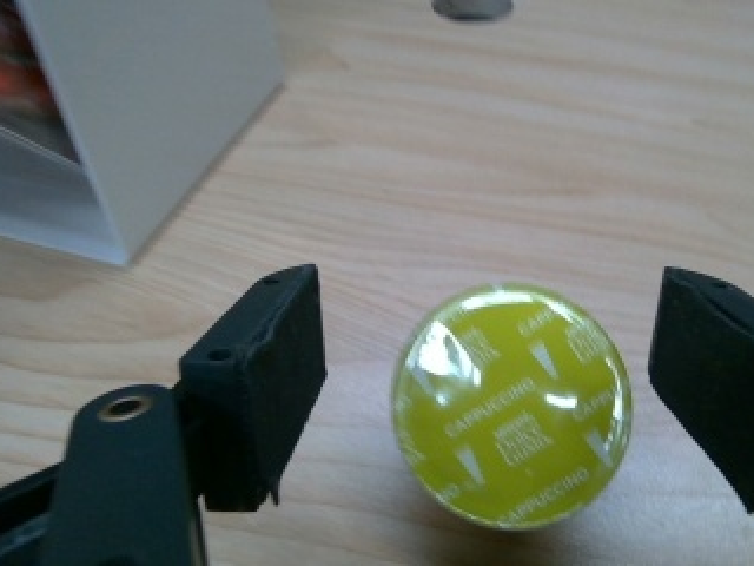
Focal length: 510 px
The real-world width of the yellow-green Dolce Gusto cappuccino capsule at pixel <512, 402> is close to 5.0 cm.
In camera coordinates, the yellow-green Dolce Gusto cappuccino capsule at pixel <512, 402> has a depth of 10.6 cm.
